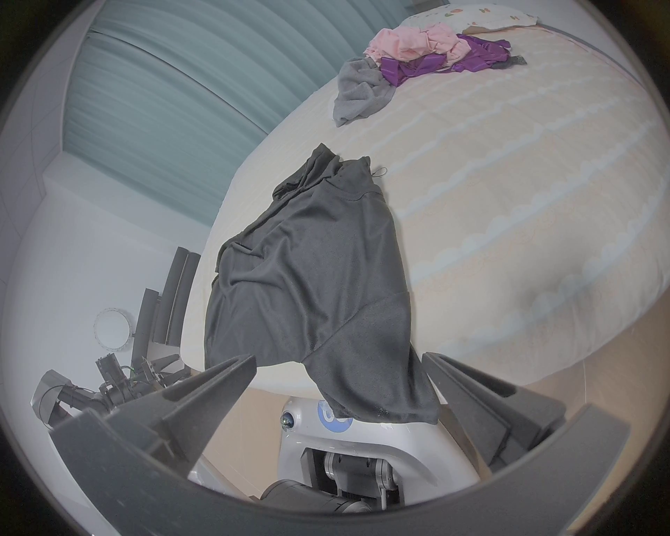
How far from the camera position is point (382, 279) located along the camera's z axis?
173mm

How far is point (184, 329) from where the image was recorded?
691 mm

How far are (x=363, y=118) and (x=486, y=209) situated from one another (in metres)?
0.349

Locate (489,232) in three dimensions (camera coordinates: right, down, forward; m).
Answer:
(0.141, -0.033, 0.131)

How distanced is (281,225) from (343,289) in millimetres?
201

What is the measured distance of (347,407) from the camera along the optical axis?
159 millimetres

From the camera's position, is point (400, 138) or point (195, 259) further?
point (195, 259)

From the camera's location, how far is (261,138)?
53.30 inches

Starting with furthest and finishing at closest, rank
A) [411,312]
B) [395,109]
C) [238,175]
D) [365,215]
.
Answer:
[238,175] > [395,109] > [365,215] > [411,312]

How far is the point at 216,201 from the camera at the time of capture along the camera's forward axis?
1915 millimetres

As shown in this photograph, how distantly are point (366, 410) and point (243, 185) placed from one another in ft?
3.309

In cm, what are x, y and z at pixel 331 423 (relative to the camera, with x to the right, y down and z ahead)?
(-0.6, 33.2, 31.3)

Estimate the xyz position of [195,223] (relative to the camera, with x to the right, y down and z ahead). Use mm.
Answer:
(-1943, -630, 2103)

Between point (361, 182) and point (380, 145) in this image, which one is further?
point (380, 145)

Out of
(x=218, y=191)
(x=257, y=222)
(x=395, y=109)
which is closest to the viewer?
(x=395, y=109)

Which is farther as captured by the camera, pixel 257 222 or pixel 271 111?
pixel 271 111

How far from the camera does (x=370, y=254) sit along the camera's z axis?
0.636 feet

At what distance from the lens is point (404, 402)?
13.0cm

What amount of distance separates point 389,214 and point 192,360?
77.9 cm

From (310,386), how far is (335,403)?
0.046 metres

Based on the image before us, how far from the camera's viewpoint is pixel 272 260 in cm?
30.8

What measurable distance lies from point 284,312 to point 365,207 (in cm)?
18.0

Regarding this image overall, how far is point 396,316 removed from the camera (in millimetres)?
151
